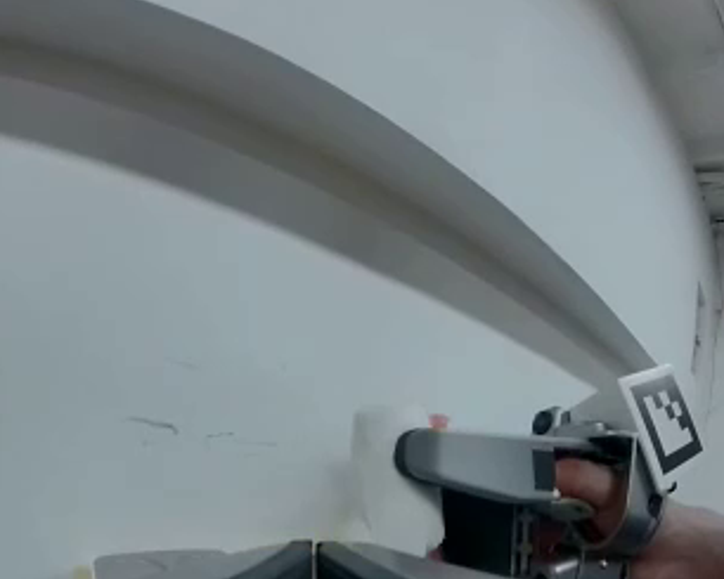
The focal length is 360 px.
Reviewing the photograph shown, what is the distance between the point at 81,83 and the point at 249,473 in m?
0.71

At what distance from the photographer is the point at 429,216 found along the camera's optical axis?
2.653ft

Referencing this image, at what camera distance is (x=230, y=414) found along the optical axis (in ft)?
1.71

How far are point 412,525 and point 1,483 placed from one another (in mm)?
582

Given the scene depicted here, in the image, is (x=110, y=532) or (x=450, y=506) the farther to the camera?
(x=110, y=532)

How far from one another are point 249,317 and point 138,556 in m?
0.40

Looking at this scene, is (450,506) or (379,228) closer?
(450,506)

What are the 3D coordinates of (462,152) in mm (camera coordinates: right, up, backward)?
(178, 245, -634)

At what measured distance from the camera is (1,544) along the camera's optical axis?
0.28m

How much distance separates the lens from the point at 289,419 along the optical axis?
0.58m

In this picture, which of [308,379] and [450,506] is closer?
[450,506]

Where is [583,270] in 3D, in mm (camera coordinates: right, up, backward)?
(572, 67, -881)

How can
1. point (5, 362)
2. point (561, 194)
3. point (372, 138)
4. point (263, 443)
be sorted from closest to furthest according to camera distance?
1. point (5, 362)
2. point (263, 443)
3. point (372, 138)
4. point (561, 194)

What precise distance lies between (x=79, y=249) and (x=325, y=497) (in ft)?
1.98

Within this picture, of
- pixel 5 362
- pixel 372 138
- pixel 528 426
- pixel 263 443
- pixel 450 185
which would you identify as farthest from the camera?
pixel 528 426

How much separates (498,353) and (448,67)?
0.68 m

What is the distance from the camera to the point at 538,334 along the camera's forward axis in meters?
1.05

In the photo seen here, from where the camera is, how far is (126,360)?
0.45m

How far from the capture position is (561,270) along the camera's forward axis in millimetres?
875

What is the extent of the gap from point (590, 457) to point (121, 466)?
57.0 centimetres

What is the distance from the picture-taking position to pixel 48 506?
1.108 ft

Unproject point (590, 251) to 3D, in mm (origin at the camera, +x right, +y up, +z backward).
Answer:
(615, 122, -916)

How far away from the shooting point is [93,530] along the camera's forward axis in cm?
36.6
